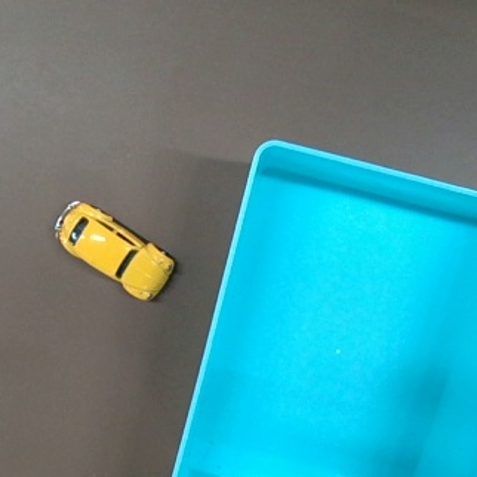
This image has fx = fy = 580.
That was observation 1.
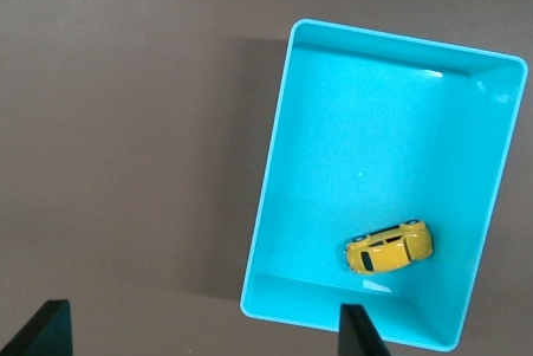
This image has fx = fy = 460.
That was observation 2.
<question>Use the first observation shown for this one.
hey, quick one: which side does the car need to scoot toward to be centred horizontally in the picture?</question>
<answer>right</answer>
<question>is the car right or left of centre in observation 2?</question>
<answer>right</answer>
